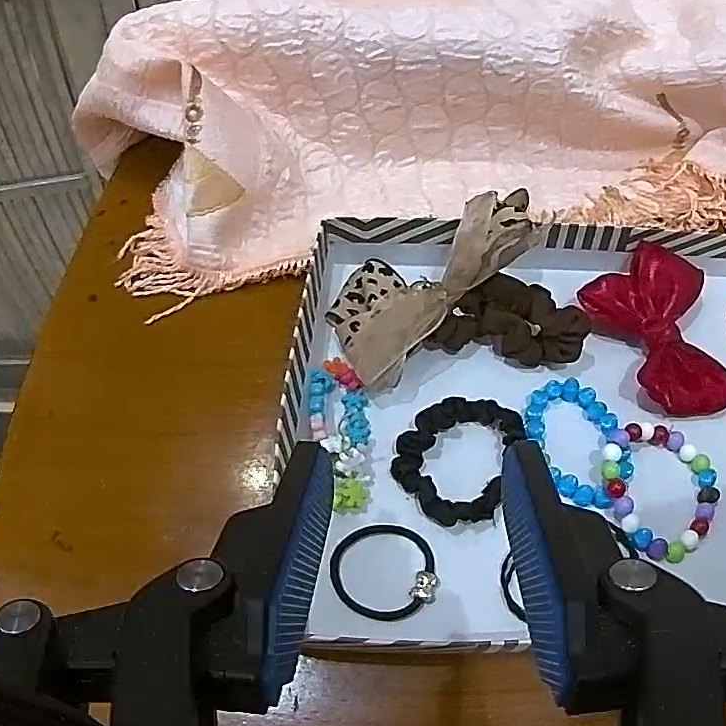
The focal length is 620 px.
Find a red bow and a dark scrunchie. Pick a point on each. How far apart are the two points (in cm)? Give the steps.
Red bow: at (638, 304), depth ≈ 32.9 cm
Dark scrunchie: at (505, 313), depth ≈ 30.9 cm
Gap in the image plane ≈ 7.9 cm
Depth gap = 32.9 - 30.9 = 2.0 cm
Straight-line distance = sqrt(gap in the image plane^2 + depth gap^2) = sqrt(7.9^2 + 2.0^2) = 8.1 cm
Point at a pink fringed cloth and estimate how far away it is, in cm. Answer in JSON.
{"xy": [438, 33], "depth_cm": 36.0}
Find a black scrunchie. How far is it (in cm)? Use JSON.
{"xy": [432, 422], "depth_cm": 28.5}
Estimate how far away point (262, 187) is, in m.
0.369
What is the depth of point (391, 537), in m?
0.259
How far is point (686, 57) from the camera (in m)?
0.394
